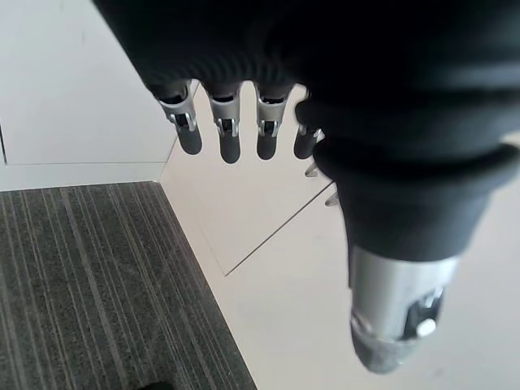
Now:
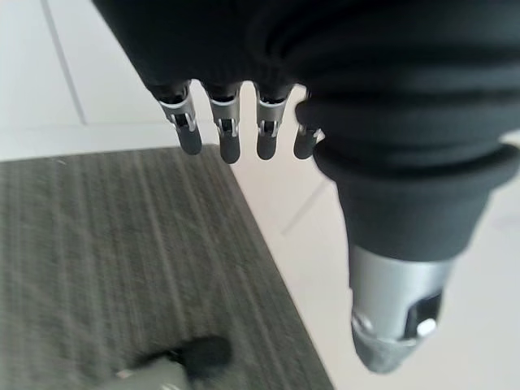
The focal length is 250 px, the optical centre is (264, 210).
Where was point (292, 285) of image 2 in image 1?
[232, 323]
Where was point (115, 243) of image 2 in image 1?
[43, 298]
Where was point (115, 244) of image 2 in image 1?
[43, 299]
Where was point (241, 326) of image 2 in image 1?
[185, 370]
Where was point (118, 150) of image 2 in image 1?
[41, 188]
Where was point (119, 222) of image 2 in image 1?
[45, 273]
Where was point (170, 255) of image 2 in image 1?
[107, 306]
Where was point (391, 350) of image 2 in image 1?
on the gripper
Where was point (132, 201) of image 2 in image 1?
[60, 248]
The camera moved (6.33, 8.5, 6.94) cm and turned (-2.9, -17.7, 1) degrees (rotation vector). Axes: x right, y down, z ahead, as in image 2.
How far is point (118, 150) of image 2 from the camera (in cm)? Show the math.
Same point in image 1: (41, 188)
Lens distortion: small
Without the rotation = (41, 188) rotated by (2.9, 17.7, -1) degrees = (152, 183)
Shift in x = 152 − 118 = 34 px
Pixels from centre = 152 − 264 = -112 px
Depth = (focal length × move right − pixels from centre × move ahead) ÷ shift = (250 × 6.33 − (-112) × 6.94) ÷ 34 = (1582.5 − (-777.28)) ÷ 34 = 2359.78 ÷ 34 = 69.4 cm
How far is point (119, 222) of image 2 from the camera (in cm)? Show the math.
Same point in image 1: (45, 273)
Lens distortion: small
Without the rotation = (45, 273) rotated by (2.9, 17.7, -1) degrees = (157, 252)
Shift in x = 157 − 119 = 38 px
Pixels from centre = 157 − 264 = -107 px
Depth = (focal length × move right − pixels from centre × move ahead) ÷ shift = (250 × 6.33 − (-107) × 6.94) ÷ 38 = (1582.5 − (-742.58)) ÷ 38 = 2325.08 ÷ 38 = 61.2 cm
